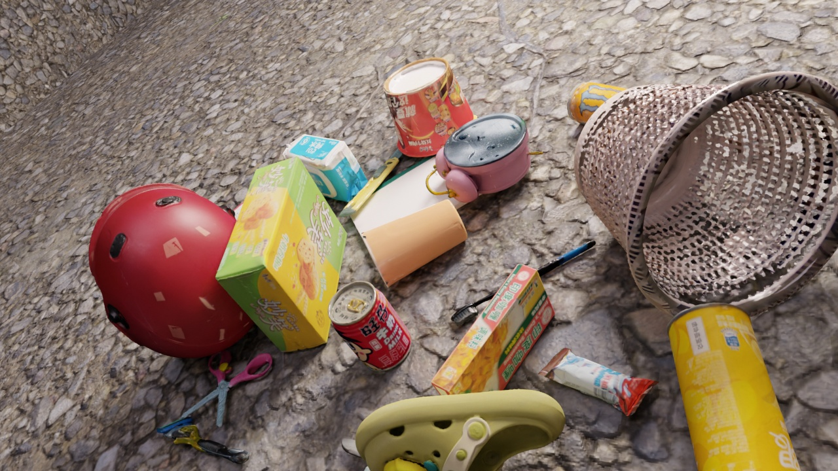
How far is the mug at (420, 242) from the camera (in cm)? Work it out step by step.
Opposite edges: (373, 261), (459, 216)
Actual size ≈ 12.6 cm
Size in the image = √((459 − 373)² + (261 − 216)²) = 97 px
Focal length ≈ 600 px
Distance from the camera = focal length × actual size ÷ size in the image = 600 × 12.6 ÷ 97 = 77.9 cm
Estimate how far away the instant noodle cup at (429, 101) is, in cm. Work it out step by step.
Opposite edges: (394, 71), (435, 154)
Actual size ≈ 14.7 cm
Size in the image = √((435 − 394)² + (154 − 71)²) = 93 px
Distance from the camera = focal length × actual size ÷ size in the image = 600 × 14.7 ÷ 93 = 94.8 cm
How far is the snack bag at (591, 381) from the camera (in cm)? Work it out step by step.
Opposite edges: (548, 361), (642, 399)
Actual size ≈ 9.5 cm
Size in the image = √((642 − 548)² + (399 − 361)²) = 101 px
Distance from the camera = focal length × actual size ÷ size in the image = 600 × 9.5 ÷ 101 = 56.4 cm
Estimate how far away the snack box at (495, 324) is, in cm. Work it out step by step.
Opposite edges: (535, 269), (443, 394)
Actual size ≈ 15.7 cm
Size in the image = √((535 − 443)² + (394 − 269)²) = 155 px
Distance from the camera = focal length × actual size ÷ size in the image = 600 × 15.7 ÷ 155 = 60.8 cm
